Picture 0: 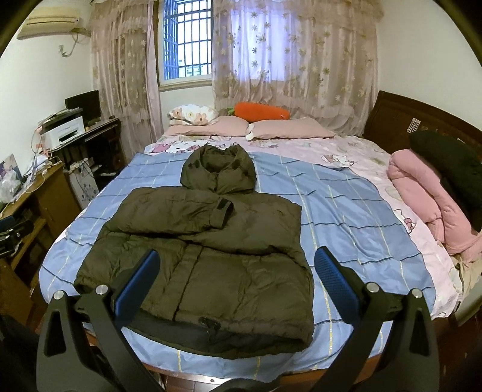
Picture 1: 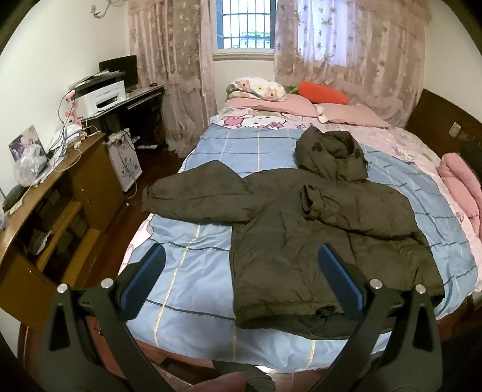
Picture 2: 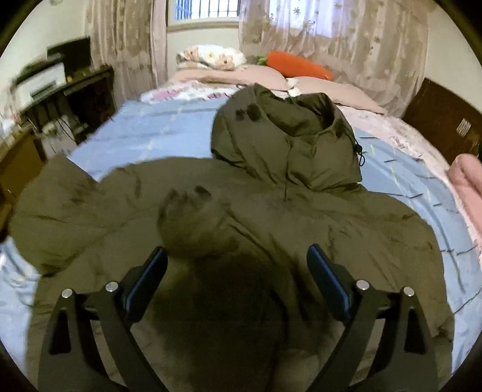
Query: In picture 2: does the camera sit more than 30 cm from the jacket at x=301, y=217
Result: nope
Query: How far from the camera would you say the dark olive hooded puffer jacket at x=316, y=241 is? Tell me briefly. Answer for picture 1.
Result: 40.9 cm or so.
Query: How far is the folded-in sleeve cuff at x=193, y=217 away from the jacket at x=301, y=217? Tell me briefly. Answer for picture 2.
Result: I get 14.3 cm.
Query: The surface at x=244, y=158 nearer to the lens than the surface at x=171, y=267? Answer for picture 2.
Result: nope
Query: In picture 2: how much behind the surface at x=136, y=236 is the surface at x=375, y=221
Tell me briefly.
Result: by 4.6 cm
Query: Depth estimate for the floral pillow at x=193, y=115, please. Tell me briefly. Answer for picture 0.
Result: Estimated at 132.6 cm.
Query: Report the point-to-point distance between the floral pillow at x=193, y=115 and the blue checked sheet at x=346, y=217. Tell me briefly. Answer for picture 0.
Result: Just about 127.1 cm.
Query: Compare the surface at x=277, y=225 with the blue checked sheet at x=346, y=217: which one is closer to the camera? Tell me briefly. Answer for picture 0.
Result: The nearer one is the surface at x=277, y=225.
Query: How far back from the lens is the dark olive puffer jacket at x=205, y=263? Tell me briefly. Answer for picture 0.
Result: The dark olive puffer jacket at x=205, y=263 sits about 42.0 cm away.
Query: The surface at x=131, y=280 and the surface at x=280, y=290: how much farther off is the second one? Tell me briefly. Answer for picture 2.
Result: The surface at x=280, y=290 is farther by 9.9 cm.
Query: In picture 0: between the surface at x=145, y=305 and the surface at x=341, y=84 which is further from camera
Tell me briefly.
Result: The surface at x=341, y=84 is deeper.
